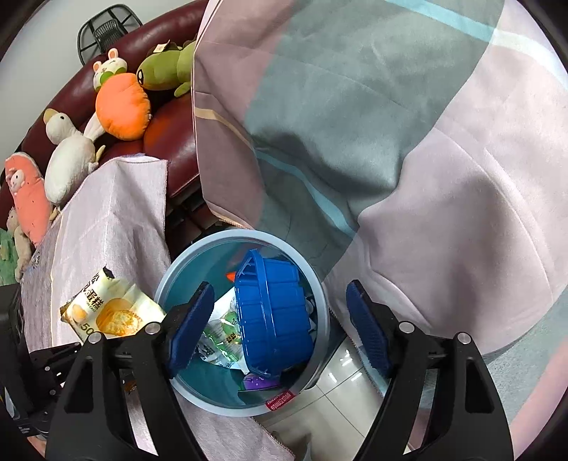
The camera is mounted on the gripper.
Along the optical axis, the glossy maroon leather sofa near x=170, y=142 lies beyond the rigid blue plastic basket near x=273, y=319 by 32.1 cm.
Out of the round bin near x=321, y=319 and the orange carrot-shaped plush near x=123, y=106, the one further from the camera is the orange carrot-shaped plush.
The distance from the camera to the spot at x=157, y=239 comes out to 38.2 cm.
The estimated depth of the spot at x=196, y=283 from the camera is 31.9 cm.
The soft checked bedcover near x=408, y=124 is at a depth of 10.6 cm.
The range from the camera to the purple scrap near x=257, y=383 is 22.9 cm.
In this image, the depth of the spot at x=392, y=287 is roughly 14.9 cm.
